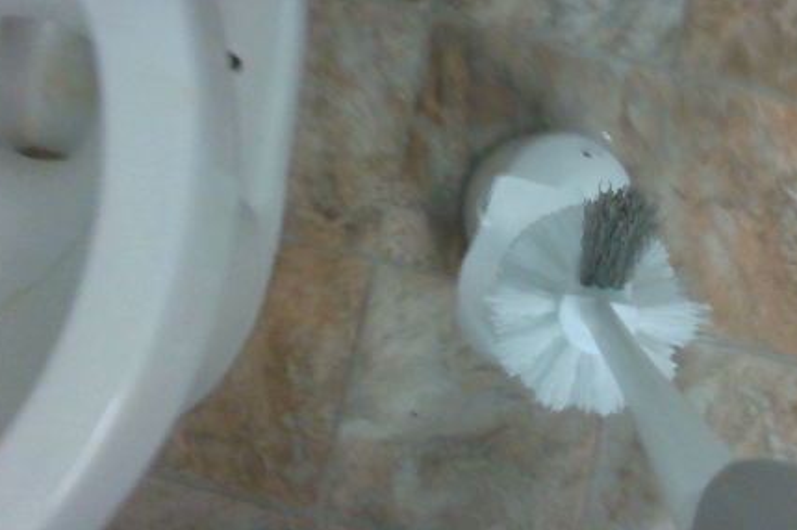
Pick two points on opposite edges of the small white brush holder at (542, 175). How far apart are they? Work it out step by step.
Real size ≈ 13.2 cm
Edge pixels: (457, 297), (581, 138)
Size in pixels = sqrt((581 - 457)^2 + (297 - 138)^2) = 202 px
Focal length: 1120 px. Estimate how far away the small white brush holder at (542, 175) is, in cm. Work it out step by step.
Distance from the camera = focal length * real size / size in pixels = 1120 * 13.2 / 202 = 73.2 cm
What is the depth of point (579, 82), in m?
0.90
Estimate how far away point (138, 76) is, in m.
0.50
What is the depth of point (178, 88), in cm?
50.7
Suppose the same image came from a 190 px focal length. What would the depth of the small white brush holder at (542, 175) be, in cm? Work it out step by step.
Distance from the camera = focal length * real size / size in pixels = 190 * 13.2 / 202 = 12.4 cm
